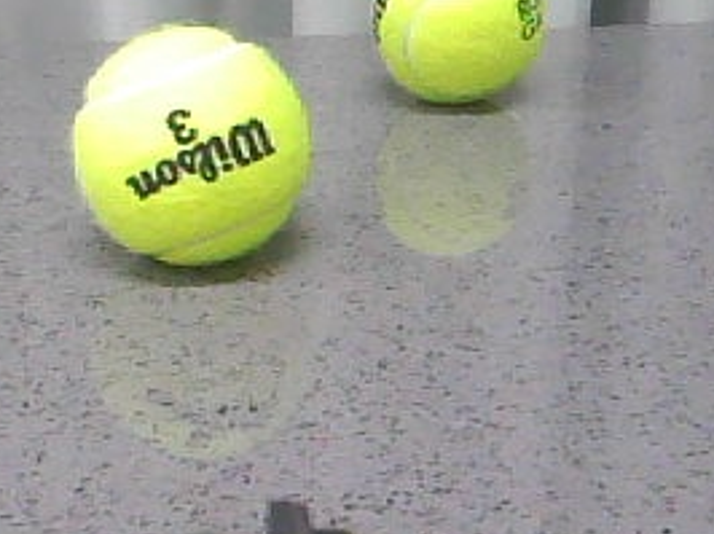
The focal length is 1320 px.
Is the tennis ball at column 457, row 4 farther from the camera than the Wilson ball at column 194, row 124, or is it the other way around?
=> That would be the tennis ball.
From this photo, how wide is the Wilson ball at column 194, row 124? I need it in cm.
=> Something like 6 centimeters.
